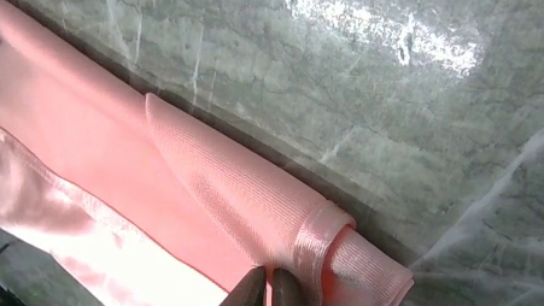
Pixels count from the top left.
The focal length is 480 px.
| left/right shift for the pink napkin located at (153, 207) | left by 4.5 cm |
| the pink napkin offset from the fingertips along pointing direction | 3.7 cm |
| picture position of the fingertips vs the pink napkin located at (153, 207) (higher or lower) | lower |
